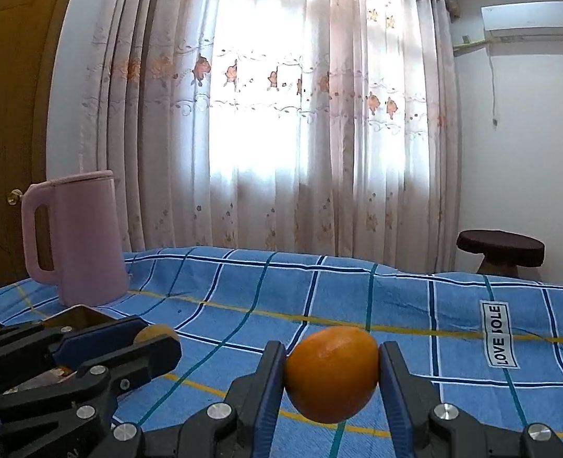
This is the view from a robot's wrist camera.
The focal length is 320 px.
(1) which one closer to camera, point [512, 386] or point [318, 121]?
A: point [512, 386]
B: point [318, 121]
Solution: A
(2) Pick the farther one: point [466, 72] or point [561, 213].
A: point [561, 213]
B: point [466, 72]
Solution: B
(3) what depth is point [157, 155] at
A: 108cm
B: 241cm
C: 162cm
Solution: A
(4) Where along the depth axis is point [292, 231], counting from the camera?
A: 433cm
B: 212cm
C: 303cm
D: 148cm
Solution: D
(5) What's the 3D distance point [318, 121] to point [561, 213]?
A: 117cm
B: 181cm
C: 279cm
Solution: B
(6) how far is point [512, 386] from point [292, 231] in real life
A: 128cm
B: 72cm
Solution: A
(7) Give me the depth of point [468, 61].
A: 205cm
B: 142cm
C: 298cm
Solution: A
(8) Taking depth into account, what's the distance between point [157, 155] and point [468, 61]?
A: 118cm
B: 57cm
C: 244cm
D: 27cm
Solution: C
